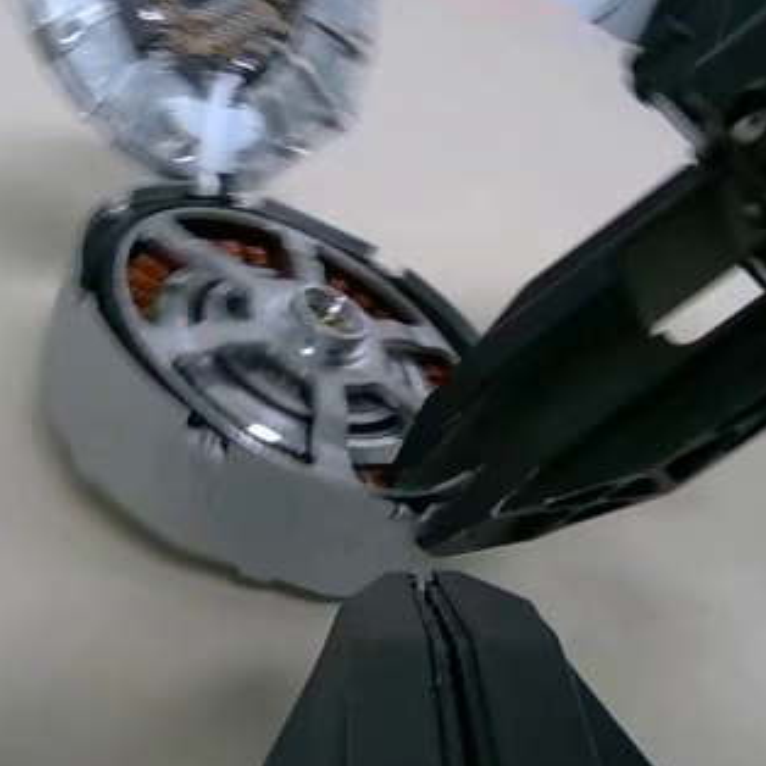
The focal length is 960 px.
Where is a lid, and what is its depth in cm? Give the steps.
Location: (211, 47)
Edge pixels: (47, 64), (364, 64)
Size in pixels = 364 - 47 = 317 px
Real size: about 6.3 cm
Depth = focal length * real size / size in pixels = 960 * 6.3 / 317 = 19.1 cm
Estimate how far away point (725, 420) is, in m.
0.144
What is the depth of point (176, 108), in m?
0.181
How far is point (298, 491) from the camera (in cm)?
15.5
